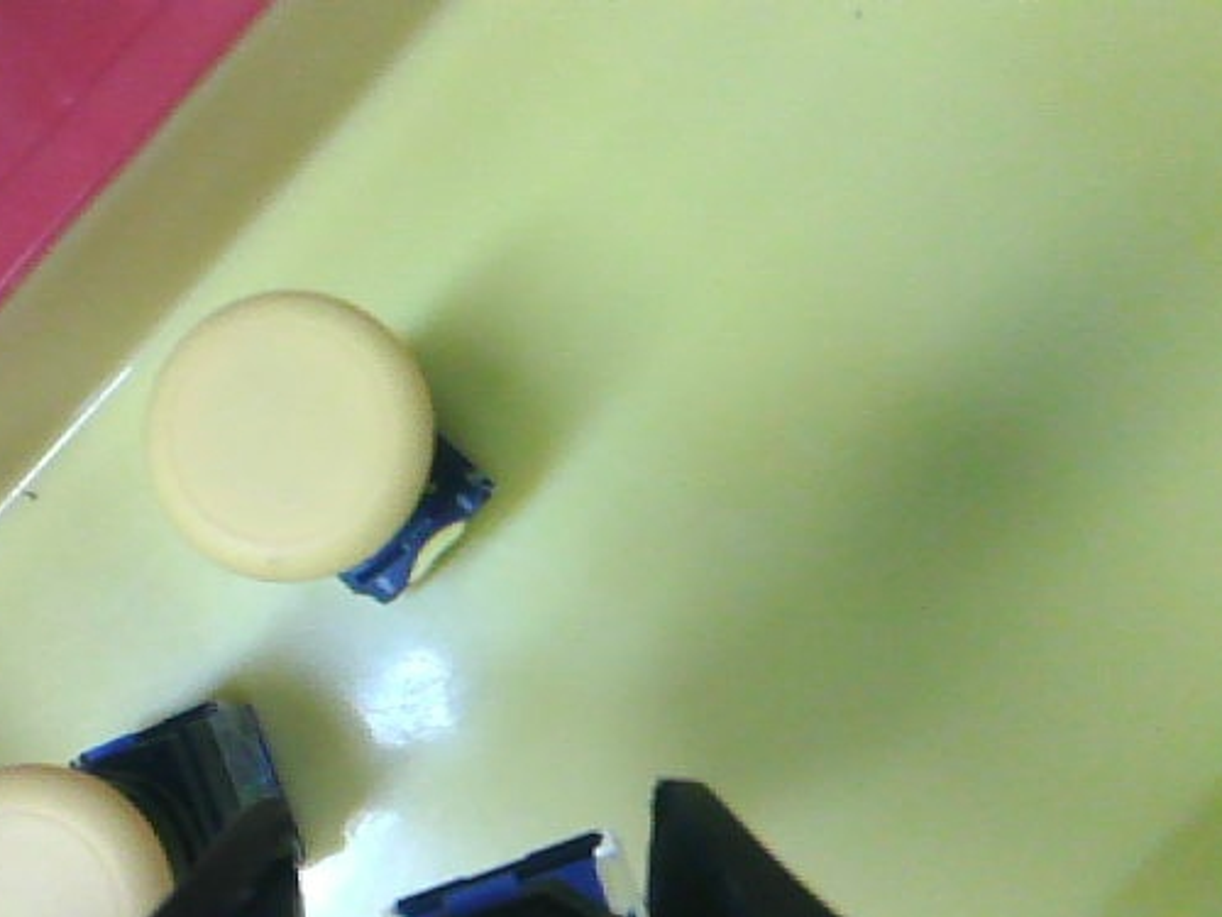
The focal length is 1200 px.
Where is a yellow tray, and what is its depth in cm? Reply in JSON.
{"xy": [827, 319], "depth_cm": 22.5}
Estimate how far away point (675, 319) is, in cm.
22.8
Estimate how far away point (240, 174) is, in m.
0.230
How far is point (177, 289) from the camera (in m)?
0.236
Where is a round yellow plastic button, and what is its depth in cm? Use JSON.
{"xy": [289, 441], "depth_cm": 15.8}
